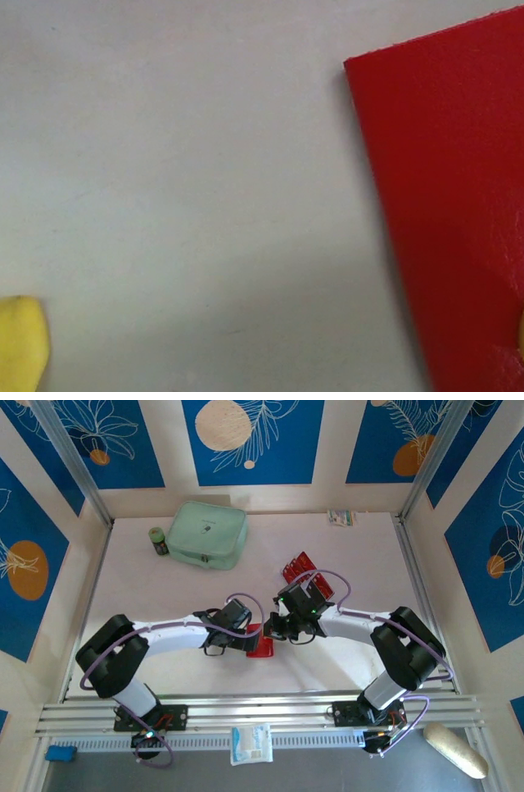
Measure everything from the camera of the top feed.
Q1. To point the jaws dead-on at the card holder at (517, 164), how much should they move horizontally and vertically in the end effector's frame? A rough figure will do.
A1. Right 5 cm, up 3 cm.

